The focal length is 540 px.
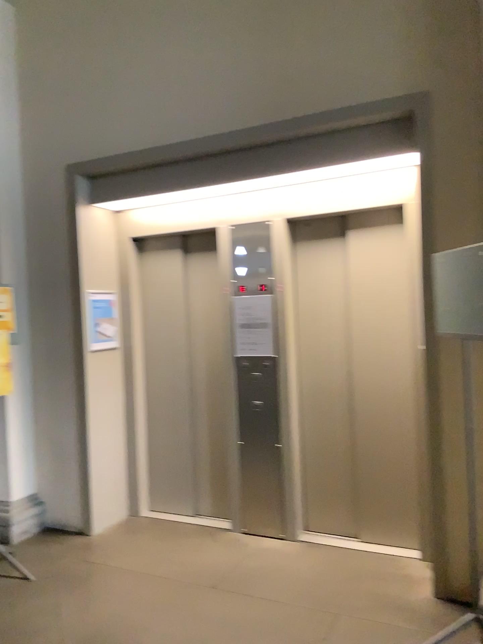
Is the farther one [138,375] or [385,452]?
[138,375]

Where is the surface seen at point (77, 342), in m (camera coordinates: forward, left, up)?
(3.95, 1.20, -0.20)

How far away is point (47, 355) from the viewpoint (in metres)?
4.03

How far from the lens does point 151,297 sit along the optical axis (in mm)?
4277

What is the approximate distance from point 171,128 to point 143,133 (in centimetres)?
22

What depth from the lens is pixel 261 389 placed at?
12.2ft

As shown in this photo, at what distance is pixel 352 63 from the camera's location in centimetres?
301

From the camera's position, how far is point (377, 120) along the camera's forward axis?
9.78ft

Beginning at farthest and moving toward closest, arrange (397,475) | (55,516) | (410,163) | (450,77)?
(55,516) > (397,475) > (410,163) > (450,77)

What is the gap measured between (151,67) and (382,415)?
2775 mm

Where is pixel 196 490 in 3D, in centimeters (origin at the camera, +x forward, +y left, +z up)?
(417, 34, -137)

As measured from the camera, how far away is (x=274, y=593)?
294 cm

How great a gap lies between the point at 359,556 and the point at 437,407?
1182 mm

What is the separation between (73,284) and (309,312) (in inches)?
68.6

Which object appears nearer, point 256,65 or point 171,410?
point 256,65

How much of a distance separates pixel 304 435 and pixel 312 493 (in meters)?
0.41

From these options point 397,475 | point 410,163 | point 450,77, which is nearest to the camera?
point 450,77

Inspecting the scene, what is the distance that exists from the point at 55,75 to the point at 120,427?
2694 millimetres

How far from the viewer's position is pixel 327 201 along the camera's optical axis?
3.51 m

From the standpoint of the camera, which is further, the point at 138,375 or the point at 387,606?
the point at 138,375

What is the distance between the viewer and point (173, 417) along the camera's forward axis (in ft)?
13.8

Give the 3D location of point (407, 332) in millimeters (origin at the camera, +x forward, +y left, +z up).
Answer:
(3424, -1067, -109)

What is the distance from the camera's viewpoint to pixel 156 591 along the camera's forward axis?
301 centimetres
